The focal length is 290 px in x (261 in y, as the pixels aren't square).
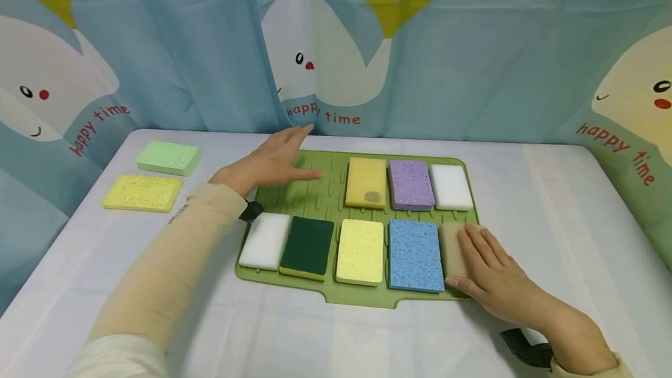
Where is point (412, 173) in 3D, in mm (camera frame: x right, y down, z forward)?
(140, -32, 542)

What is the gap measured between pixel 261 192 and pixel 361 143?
0.238 metres

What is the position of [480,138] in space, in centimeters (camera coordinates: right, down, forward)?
(30.8, -12.0, 64.1)

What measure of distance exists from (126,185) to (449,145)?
2.149ft

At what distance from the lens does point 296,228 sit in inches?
18.27

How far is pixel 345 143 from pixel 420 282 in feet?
1.098

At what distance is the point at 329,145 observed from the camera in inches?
23.97

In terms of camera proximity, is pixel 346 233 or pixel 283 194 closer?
pixel 346 233

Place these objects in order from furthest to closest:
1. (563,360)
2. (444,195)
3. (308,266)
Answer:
1. (444,195)
2. (308,266)
3. (563,360)

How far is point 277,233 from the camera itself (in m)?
0.461

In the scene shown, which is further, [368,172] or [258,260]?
[368,172]

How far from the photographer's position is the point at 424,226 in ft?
1.592

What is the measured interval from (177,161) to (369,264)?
0.425 meters

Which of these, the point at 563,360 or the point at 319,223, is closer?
the point at 563,360

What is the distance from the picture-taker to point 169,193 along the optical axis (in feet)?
1.729

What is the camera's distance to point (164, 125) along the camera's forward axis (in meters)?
0.662

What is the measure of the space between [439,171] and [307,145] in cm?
26.4

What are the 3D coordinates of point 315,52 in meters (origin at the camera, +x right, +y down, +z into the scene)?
(-0.035, -0.262, 0.501)

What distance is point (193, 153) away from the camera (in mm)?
576

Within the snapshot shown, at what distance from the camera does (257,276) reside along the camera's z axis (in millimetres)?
449

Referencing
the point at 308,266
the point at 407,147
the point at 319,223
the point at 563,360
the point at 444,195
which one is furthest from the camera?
the point at 407,147

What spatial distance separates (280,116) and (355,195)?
28.3 cm

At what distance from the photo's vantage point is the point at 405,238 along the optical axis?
470 millimetres
